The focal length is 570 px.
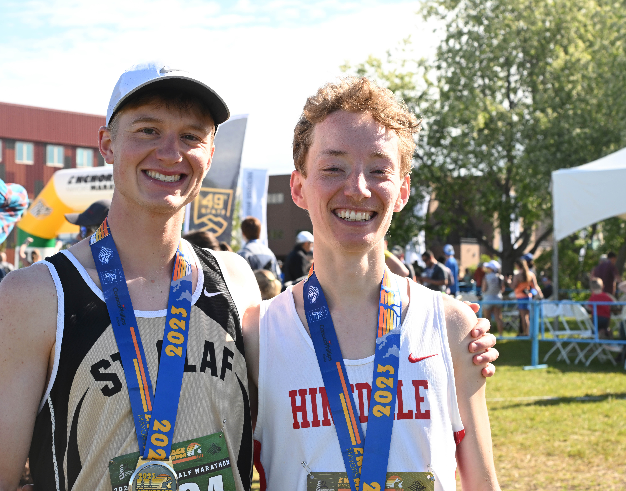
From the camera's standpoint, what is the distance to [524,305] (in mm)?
12938

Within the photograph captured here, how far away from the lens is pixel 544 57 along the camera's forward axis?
18.2m

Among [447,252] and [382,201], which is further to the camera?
[447,252]

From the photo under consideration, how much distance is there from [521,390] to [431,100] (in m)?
13.6

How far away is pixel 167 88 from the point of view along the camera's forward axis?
179cm

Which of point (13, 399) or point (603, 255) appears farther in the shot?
point (603, 255)

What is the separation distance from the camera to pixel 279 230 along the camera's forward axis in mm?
47969

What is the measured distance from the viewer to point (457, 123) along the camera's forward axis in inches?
733

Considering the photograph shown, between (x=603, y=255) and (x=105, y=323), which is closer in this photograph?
(x=105, y=323)

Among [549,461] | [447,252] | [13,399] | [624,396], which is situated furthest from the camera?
[447,252]

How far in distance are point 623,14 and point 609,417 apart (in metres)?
16.3

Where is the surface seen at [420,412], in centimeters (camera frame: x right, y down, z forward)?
(33, 52, 176)

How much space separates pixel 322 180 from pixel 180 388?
0.80m

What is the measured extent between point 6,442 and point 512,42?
62.9ft

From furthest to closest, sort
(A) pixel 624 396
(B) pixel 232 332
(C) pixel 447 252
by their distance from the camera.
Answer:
(C) pixel 447 252 → (A) pixel 624 396 → (B) pixel 232 332

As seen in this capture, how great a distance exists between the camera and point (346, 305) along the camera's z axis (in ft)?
6.45

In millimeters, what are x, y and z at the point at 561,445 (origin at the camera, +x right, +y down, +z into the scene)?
(2510, 2011, 5703)

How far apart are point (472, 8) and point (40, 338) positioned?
65.6ft

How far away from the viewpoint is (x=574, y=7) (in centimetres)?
1795

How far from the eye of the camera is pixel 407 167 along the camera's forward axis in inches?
80.0

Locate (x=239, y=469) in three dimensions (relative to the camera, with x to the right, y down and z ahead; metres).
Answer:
(-0.23, 0.71, 1.79)

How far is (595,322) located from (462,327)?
8.97 metres

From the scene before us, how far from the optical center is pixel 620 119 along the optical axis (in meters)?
16.6
